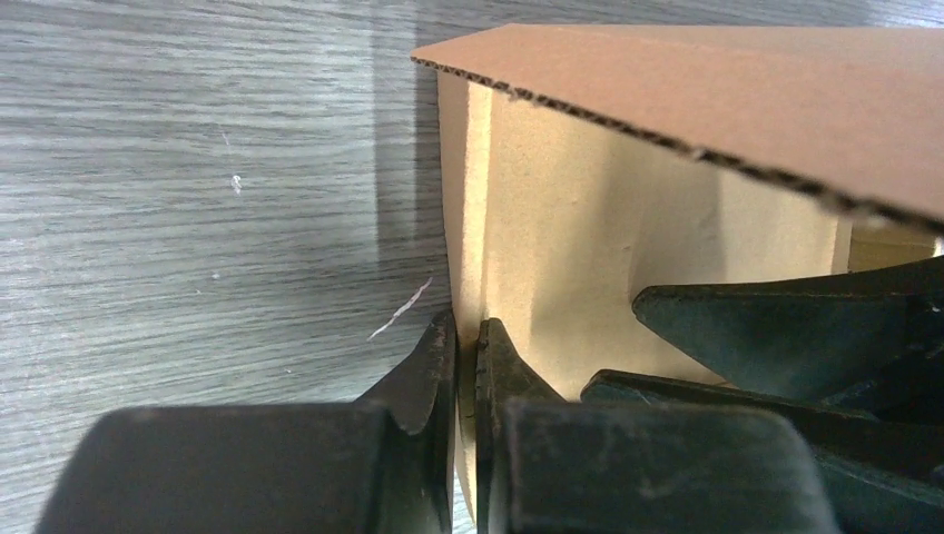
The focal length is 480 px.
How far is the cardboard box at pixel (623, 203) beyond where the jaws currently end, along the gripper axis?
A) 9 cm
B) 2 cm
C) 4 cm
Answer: C
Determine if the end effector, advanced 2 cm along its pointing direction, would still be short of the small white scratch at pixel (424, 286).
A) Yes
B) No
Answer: B
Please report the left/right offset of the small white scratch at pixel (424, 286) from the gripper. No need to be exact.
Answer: left by 1 cm
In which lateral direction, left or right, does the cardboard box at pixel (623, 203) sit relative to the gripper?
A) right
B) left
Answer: A
